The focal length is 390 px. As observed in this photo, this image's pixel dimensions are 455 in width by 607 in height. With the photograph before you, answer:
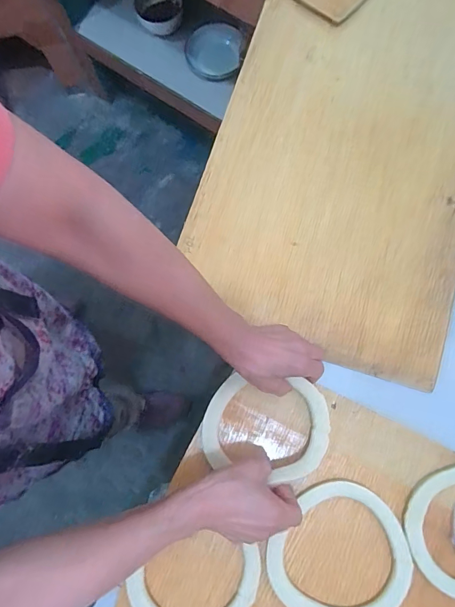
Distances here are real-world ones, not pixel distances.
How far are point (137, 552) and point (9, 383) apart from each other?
0.242 metres

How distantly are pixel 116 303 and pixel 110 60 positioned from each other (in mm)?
776

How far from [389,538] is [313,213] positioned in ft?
1.475

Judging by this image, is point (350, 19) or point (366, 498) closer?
point (366, 498)

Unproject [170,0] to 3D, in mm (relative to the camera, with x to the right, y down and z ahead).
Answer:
(-169, -929, 1225)

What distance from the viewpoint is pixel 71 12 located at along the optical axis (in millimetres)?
1278

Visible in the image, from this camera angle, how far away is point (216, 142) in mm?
619

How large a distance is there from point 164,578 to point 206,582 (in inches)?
2.06

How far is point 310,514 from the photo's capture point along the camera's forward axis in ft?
1.572

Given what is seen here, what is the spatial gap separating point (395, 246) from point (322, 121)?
0.234 metres

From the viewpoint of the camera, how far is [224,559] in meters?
0.473

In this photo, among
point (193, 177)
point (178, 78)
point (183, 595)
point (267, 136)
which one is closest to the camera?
point (183, 595)

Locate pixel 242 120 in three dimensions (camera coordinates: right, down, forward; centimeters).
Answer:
(2.8, -29.6, 63.6)

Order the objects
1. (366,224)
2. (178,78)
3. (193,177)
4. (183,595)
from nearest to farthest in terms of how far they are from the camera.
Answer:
1. (183,595)
2. (366,224)
3. (178,78)
4. (193,177)

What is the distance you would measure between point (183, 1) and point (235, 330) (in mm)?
1244

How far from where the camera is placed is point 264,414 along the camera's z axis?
0.510 m

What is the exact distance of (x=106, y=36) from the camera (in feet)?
4.188

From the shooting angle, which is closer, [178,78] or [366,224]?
[366,224]

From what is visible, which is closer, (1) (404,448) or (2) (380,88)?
(1) (404,448)

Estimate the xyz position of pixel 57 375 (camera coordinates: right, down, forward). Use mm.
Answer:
(-263, 114, 616)

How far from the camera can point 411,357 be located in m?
0.520

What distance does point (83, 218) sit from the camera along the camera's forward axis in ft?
0.995

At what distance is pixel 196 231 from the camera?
582 mm
